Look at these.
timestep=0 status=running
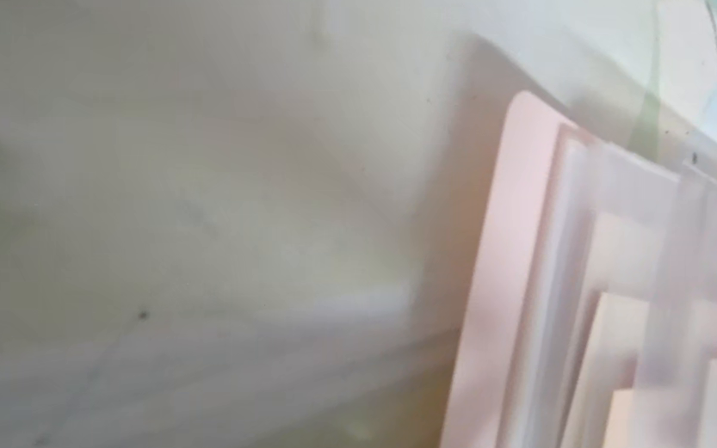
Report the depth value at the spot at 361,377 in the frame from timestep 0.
About 96 millimetres.
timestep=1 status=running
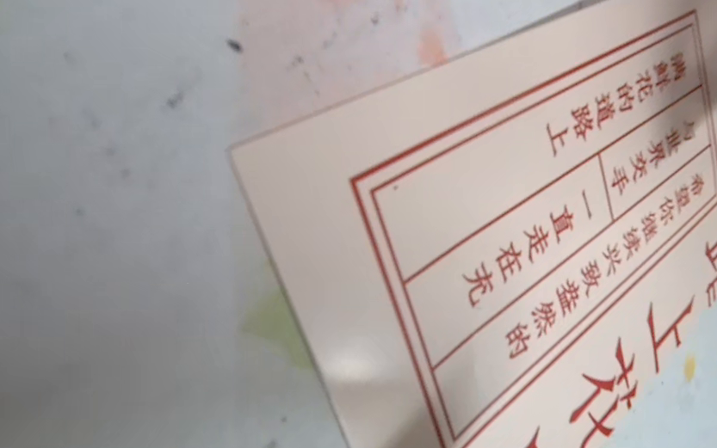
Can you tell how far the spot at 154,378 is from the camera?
80 millimetres, roughly.
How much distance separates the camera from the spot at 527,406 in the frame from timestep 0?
Estimated at 103 millimetres.
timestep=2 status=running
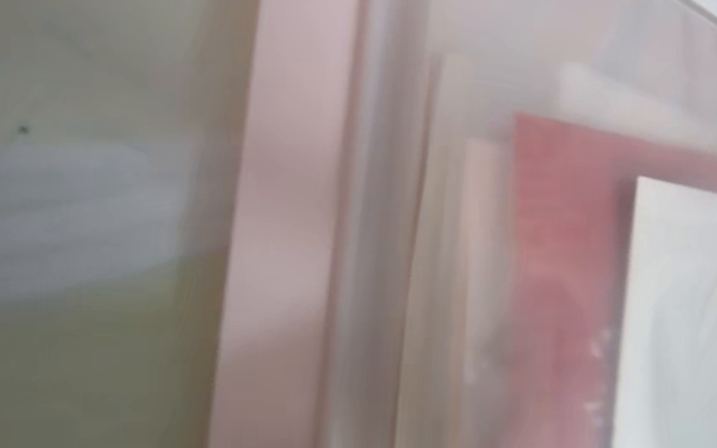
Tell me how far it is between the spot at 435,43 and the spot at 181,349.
approx 66 millimetres
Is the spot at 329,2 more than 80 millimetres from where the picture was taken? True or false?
true
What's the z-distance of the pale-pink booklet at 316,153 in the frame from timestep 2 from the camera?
104 millimetres, roughly.
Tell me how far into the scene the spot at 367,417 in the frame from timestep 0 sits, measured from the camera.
Close to 97 millimetres.
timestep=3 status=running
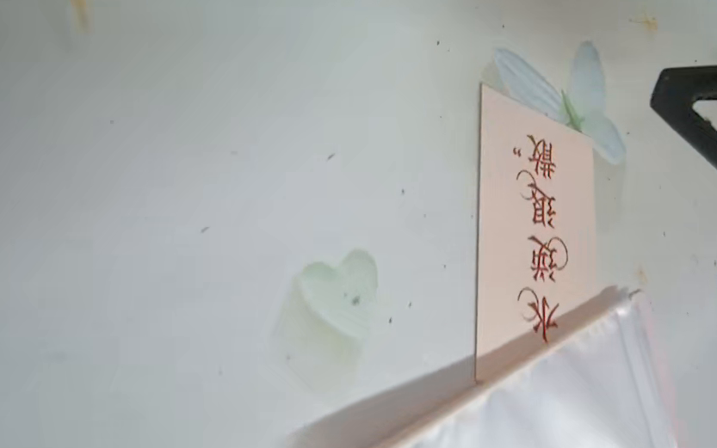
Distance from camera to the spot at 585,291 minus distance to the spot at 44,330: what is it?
Looks like 111 millimetres.
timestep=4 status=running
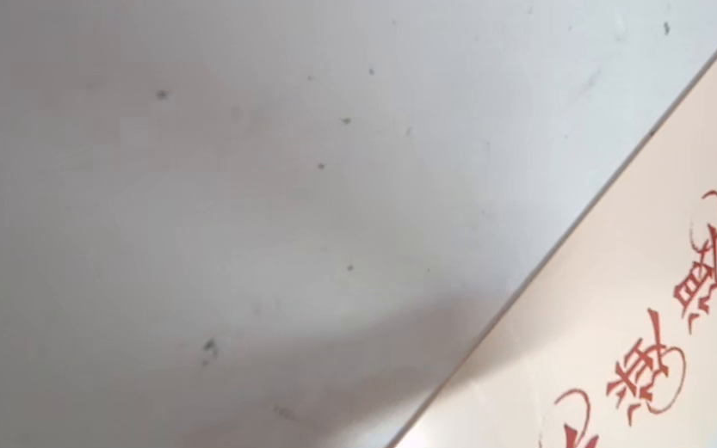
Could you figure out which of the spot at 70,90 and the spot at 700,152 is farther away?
It would be the spot at 700,152.
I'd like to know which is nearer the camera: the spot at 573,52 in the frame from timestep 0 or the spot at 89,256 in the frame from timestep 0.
That would be the spot at 89,256 in the frame from timestep 0.
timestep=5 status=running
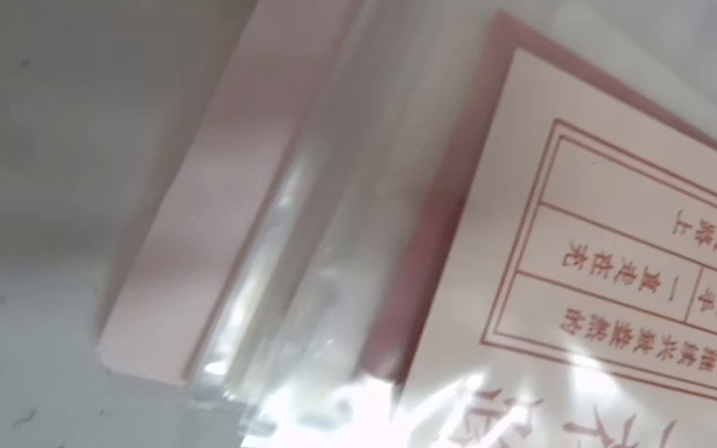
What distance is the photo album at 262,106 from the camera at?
Somewhere near 138 millimetres.
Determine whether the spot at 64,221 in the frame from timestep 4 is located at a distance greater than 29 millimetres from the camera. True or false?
true
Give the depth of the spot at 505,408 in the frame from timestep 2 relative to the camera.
Depth: 120 millimetres.
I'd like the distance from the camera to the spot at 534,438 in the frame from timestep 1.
119 millimetres from the camera.
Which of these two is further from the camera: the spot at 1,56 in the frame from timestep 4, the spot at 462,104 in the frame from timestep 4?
Probably the spot at 462,104 in the frame from timestep 4.
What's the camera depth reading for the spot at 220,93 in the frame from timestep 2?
It's about 96 millimetres away.
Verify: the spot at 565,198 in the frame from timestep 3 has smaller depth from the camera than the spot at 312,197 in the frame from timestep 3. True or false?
false
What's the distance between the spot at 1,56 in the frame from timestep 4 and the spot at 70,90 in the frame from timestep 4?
Somewhere around 6 millimetres.
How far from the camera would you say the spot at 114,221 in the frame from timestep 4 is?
The spot at 114,221 in the frame from timestep 4 sits about 76 millimetres away.
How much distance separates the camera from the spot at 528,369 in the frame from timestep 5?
It's roughly 145 millimetres from the lens.
